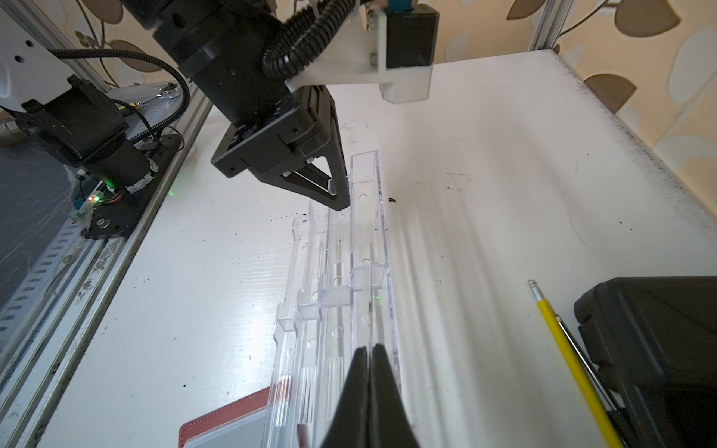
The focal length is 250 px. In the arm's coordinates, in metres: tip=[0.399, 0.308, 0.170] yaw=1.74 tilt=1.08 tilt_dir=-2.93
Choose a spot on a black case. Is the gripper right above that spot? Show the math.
Black case: at (659, 349)
Where the gripper would land: (378, 389)
Error right in the picture ~ 0.193 m
Error up in the picture ~ 0.020 m
Picture right, in the arm's axes = (cos(yaw), sin(yaw)) = (cos(1.74), sin(1.74)) = (-0.168, 0.986)
Picture up, in the arm's axes = (-sin(yaw), cos(yaw)) = (-0.986, -0.168)
Move = error right * picture right + error up * picture up = 0.193 * (-0.168, 0.986) + 0.020 * (-0.986, -0.168) = (-0.052, 0.187) m
Target = tip + move = (0.399, 0.308) + (-0.052, 0.187) = (0.347, 0.495) m
Distance to move = sqrt((-0.052)**2 + 0.187**2) = 0.194 m
Lined up (within 0.02 m)? 0.194 >= 0.02, so no
